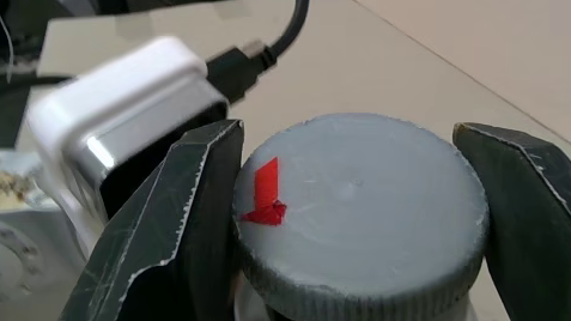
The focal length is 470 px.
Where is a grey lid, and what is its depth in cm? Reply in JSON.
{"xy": [356, 214], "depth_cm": 7.9}
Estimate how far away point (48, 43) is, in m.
0.543
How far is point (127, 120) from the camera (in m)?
0.115
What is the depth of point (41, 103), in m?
0.114
